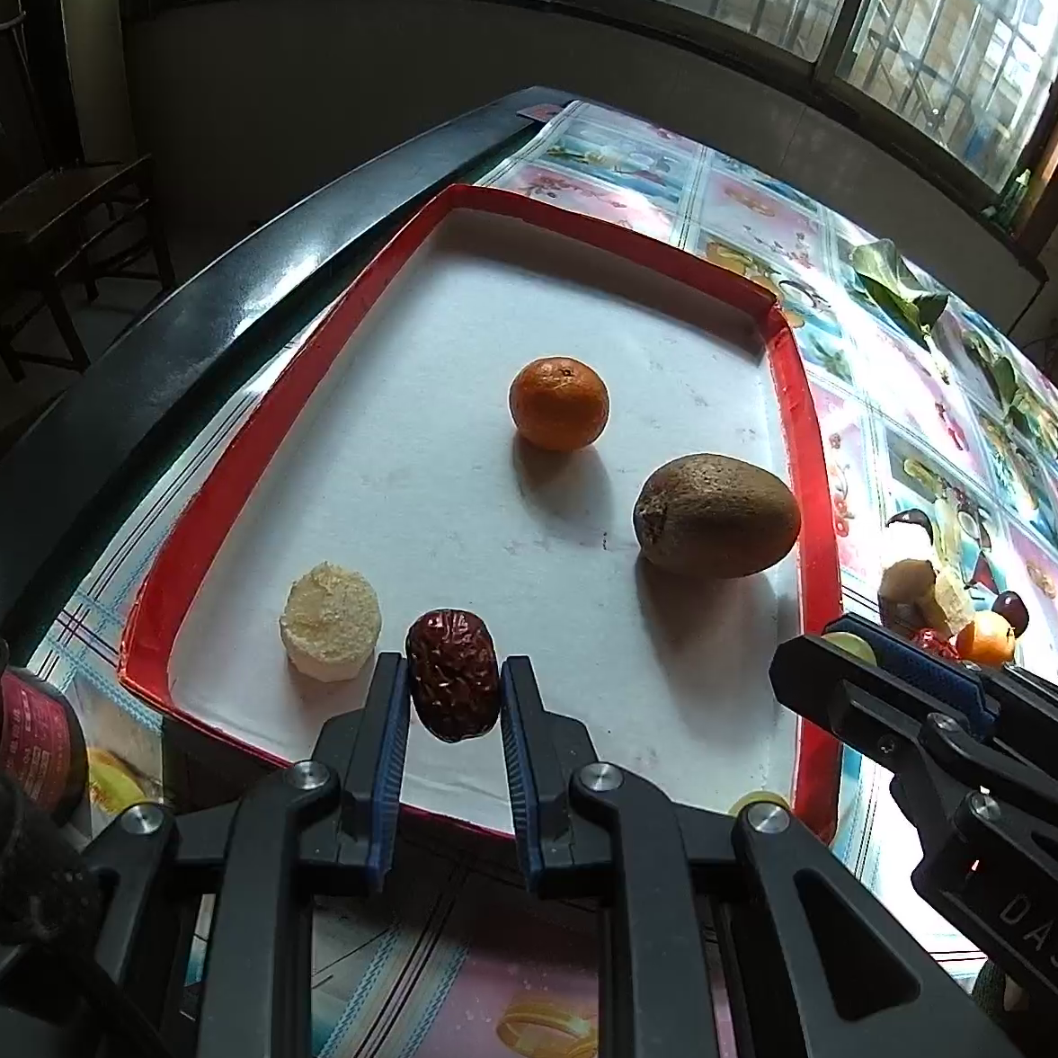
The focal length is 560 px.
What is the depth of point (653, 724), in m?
0.154
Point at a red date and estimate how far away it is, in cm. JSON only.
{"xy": [452, 673], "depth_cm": 11.2}
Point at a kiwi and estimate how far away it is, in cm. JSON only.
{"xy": [717, 514], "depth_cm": 15.0}
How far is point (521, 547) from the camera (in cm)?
18.1
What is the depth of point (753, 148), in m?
0.905
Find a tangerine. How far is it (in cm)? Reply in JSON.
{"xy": [557, 402], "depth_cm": 18.2}
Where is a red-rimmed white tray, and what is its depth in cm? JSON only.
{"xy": [812, 424], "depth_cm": 20.1}
